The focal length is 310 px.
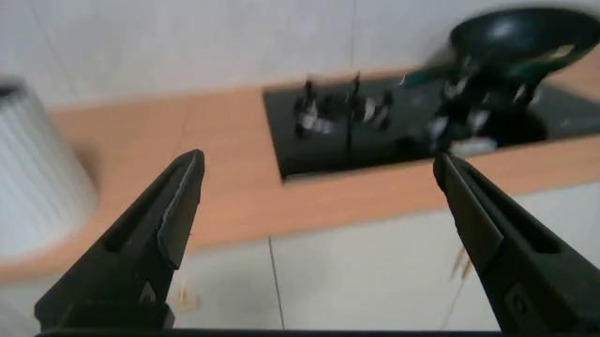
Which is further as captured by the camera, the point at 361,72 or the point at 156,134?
the point at 361,72

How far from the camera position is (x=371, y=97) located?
76.6 cm

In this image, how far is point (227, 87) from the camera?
2.936 feet

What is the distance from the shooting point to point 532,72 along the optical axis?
61.6cm

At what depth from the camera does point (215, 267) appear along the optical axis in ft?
1.63

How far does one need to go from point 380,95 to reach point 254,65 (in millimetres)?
378

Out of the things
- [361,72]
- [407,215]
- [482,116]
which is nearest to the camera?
[407,215]

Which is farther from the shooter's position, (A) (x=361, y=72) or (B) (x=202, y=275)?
(A) (x=361, y=72)

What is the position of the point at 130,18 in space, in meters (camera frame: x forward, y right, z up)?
(0.767, -0.421, 0.381)

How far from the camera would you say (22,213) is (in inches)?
15.09

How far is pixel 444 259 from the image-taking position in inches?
26.12

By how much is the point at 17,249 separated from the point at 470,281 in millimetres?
894

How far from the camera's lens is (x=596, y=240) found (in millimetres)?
713

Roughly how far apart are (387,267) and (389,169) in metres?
0.22

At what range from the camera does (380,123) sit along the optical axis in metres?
0.68

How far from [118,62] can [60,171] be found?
0.52 m

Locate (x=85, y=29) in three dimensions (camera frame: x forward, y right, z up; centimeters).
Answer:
(76.3, -53.1, 35.1)

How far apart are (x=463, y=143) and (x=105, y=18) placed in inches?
34.90

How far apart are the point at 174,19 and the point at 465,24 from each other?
0.80m

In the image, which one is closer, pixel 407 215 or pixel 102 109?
pixel 407 215

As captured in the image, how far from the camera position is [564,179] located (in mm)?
537

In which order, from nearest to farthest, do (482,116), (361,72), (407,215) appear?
(407,215) < (482,116) < (361,72)

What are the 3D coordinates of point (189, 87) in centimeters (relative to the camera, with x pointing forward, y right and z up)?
(90.1, -31.8, 24.0)
